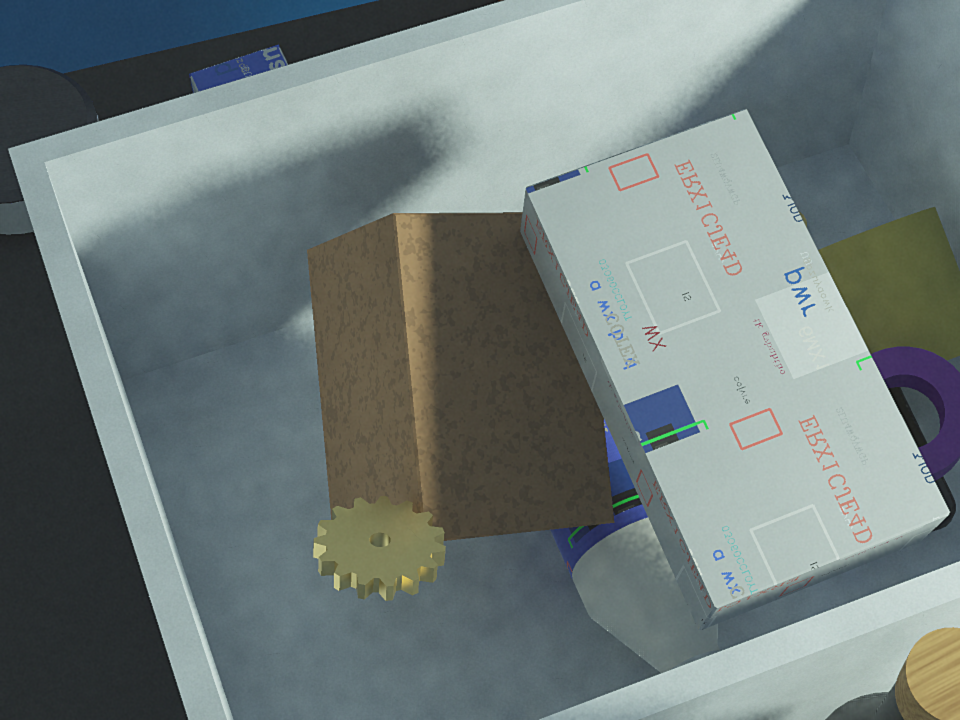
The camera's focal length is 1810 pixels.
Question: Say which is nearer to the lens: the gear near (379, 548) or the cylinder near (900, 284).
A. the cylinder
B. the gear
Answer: B

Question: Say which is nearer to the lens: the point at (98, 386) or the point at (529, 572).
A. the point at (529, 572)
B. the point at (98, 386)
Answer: B

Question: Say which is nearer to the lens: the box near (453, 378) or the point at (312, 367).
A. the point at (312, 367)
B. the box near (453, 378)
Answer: B

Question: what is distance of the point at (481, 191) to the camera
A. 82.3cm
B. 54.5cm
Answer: A

